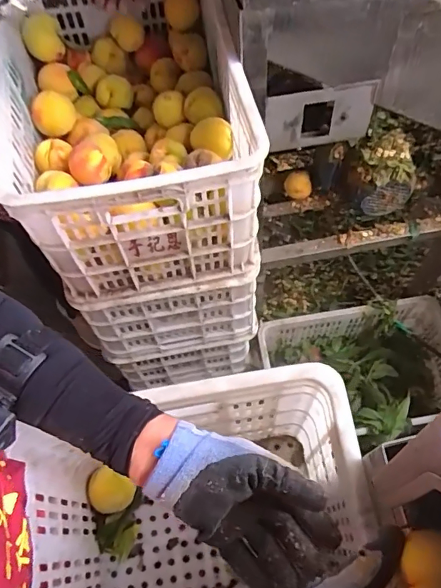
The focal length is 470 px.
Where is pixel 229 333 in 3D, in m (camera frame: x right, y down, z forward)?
(0.022, 0.095, 1.092)

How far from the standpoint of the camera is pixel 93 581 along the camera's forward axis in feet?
2.002

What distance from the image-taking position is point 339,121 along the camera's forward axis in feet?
2.969

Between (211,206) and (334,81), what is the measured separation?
31.9 cm

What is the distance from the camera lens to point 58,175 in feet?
2.492

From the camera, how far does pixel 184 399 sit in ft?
1.617

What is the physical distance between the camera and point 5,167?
0.658 metres

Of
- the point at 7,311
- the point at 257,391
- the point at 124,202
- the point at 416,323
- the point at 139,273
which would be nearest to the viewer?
the point at 7,311

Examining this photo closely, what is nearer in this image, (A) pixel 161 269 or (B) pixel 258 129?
(B) pixel 258 129

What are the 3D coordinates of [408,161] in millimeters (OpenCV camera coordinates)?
(443, -306, 1120)

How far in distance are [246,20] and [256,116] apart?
0.367 ft

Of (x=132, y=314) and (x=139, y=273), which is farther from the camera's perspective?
(x=132, y=314)

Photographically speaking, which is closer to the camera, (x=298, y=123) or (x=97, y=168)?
(x=97, y=168)

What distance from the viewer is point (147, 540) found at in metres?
0.659

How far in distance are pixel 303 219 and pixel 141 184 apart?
1.273 m

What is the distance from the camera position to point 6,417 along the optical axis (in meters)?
0.366

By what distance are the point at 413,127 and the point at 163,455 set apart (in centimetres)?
126.3

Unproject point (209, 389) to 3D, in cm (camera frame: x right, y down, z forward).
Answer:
(-1.0, 10.0, 48.4)

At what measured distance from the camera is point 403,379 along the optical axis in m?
1.392

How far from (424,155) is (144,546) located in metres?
1.213

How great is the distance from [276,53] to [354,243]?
0.594 metres

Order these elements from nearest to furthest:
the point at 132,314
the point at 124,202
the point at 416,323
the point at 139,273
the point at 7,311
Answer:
the point at 7,311 < the point at 124,202 < the point at 139,273 < the point at 132,314 < the point at 416,323

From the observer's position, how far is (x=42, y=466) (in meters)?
0.527
